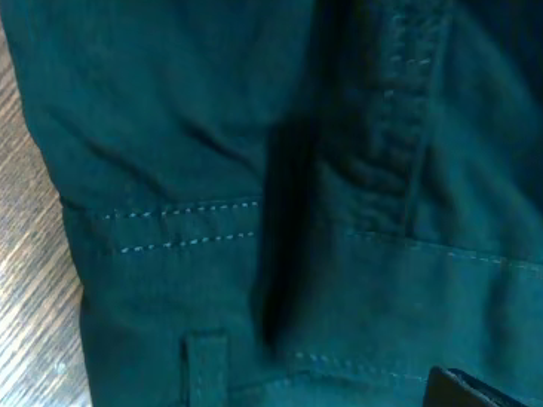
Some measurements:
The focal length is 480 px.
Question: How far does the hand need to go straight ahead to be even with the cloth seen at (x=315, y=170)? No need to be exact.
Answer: about 0.04 meters

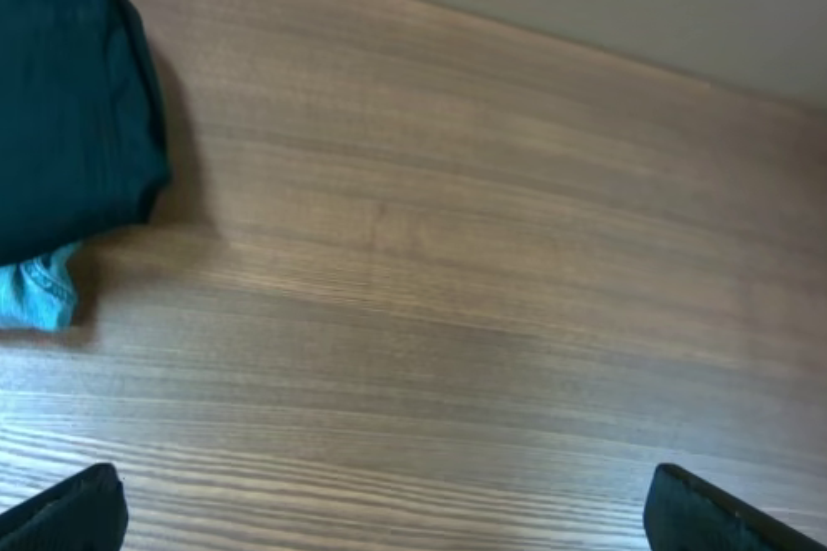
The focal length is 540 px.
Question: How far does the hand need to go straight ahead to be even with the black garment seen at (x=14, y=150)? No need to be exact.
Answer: about 0.26 meters

